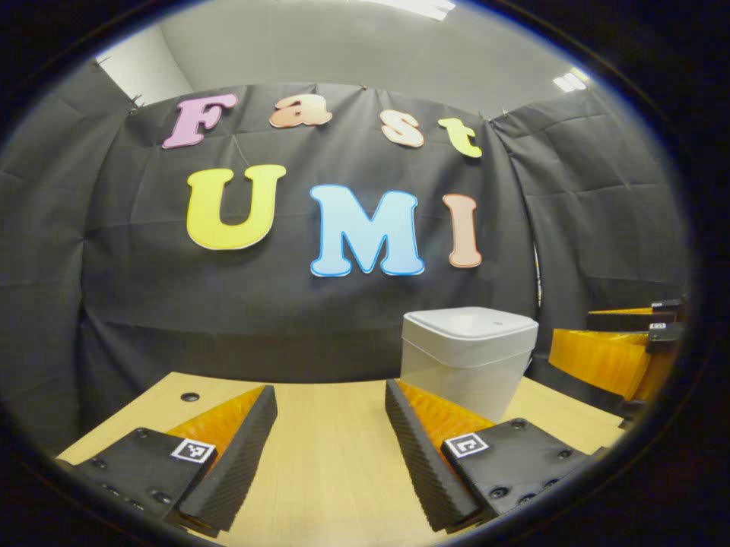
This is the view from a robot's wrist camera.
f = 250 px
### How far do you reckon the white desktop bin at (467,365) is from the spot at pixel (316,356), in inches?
Straight line: 19.7 in.

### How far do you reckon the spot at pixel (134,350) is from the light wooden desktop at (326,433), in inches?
Straight line: 30.3 in.

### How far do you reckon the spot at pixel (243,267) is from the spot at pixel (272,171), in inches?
Straight line: 14.1 in.

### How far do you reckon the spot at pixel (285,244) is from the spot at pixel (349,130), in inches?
Straight line: 20.6 in.

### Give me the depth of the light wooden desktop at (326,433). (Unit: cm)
It's 43.3 cm away.

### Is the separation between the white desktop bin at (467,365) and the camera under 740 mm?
yep

